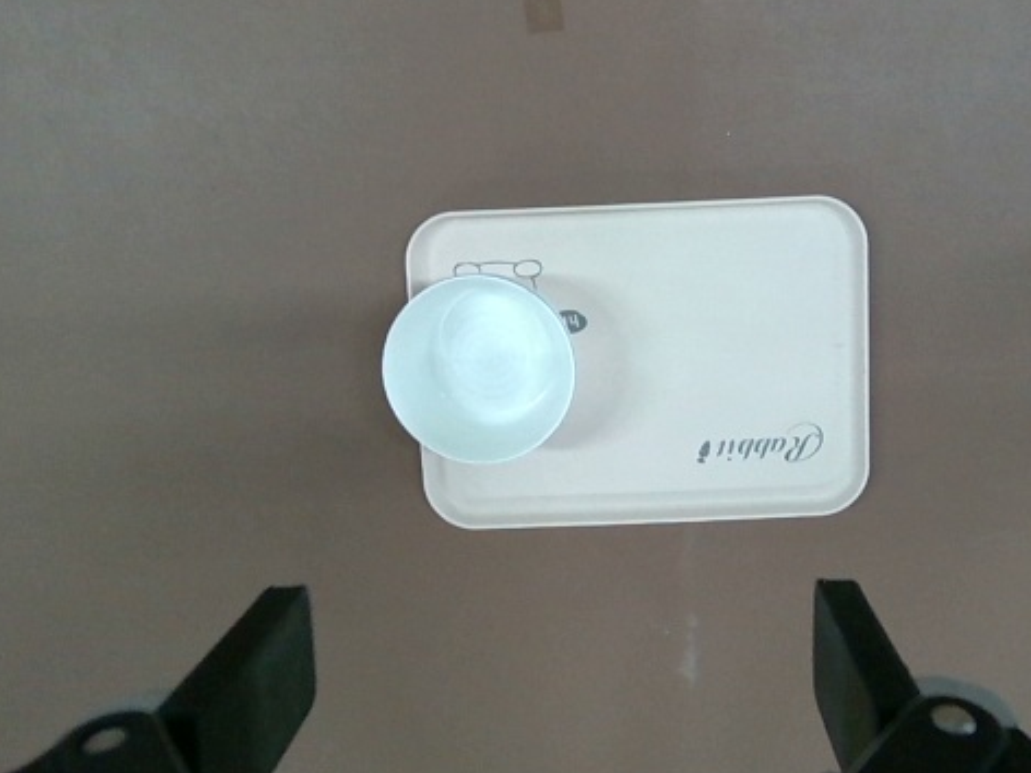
Does the tray at (713, 313) have to move left or right to be centred horizontally in the picture? left
The white bowl at (479, 354) doesn't move. Which way, right or left, does the tray at (713, 313) need to travel in the image to reach it? left
Robot gripper fingers open to 200 millimeters: is the white bowl at (479, 354) too wide to fit between them? (Y/N) N
